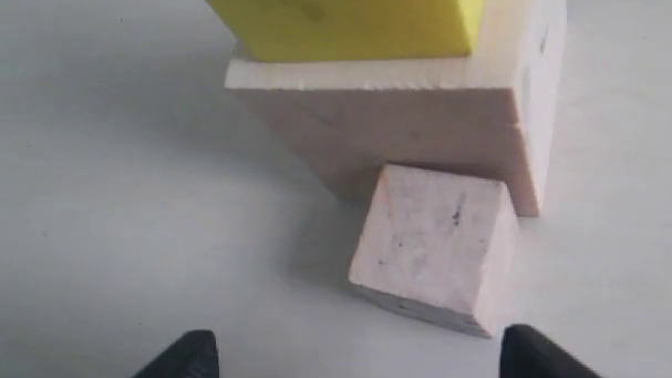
Question: Suppose I rotate this shot 90° clockwise to make it portrait. Will the tiny wood cube at pixel (432,259) sit higher or lower in the frame than the yellow cube at pixel (291,16)? Format: JSON
Answer: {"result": "lower"}

Question: Which piece, left or right, would the yellow cube at pixel (291,16) land in if the picture were sliced top to bottom at a point between the tiny wood cube at pixel (432,259) and the yellow cube at pixel (291,16)? Format: JSON
Answer: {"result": "left"}

